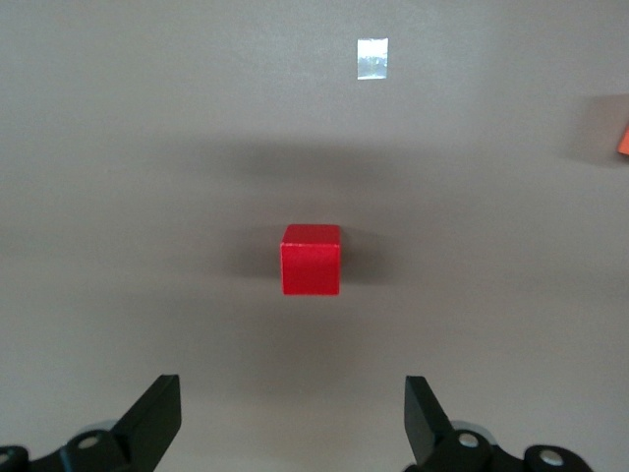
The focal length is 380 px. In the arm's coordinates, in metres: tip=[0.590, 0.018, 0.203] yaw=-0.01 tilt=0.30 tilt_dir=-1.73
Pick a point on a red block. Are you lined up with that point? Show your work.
Red block: at (311, 246)
Where the gripper would land: (312, 243)
Error right in the picture ≈ -0.002 m
Error up in the picture ≈ -0.001 m
Picture right, in the arm's axes = (cos(yaw), sin(yaw)) = (cos(-0.01), sin(-0.01)) = (1.000, -0.010)
Picture up, in the arm's axes = (-sin(yaw), cos(yaw)) = (0.010, 1.000)
Move = error right × picture right + error up × picture up = -0.002 × (1.000, -0.010) + (-0.001) × (0.010, 1.000) = (-0.002, -0.001) m
New position = tip + move = (0.590, 0.018) + (-0.002, -0.001) = (0.588, 0.017) m
Length of the move = √((-0.002)² + (-0.001)²) = 0.002 m
Lined up (within 0.02 m)? 0.002 < 0.02, so yes
